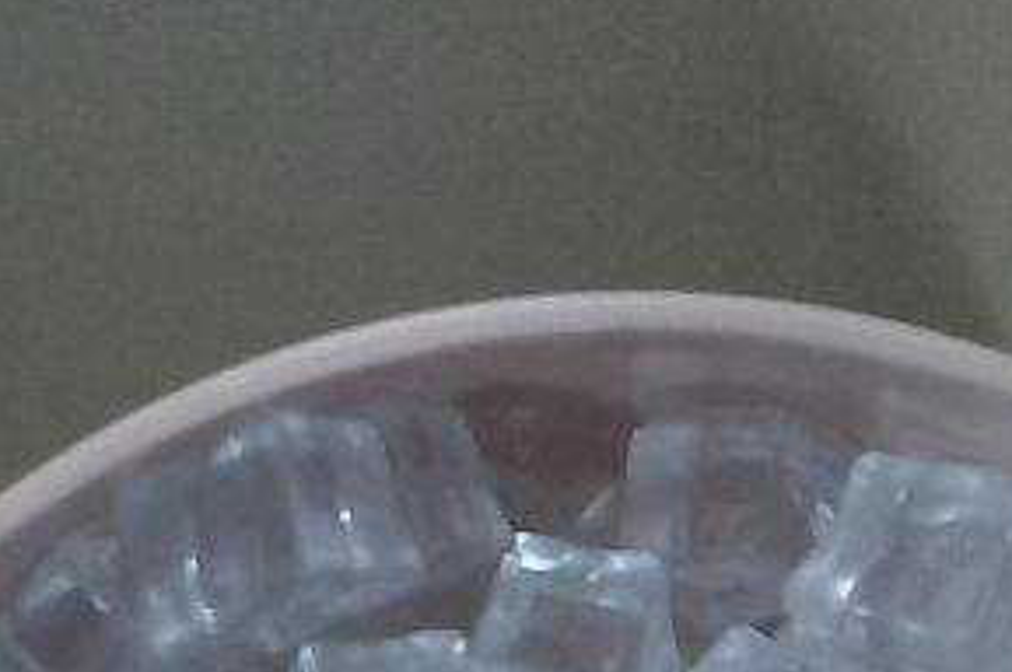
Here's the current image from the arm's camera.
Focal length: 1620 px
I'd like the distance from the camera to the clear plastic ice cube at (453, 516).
187 millimetres
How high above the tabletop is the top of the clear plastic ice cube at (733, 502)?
59 millimetres
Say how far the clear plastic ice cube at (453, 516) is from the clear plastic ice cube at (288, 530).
25 millimetres
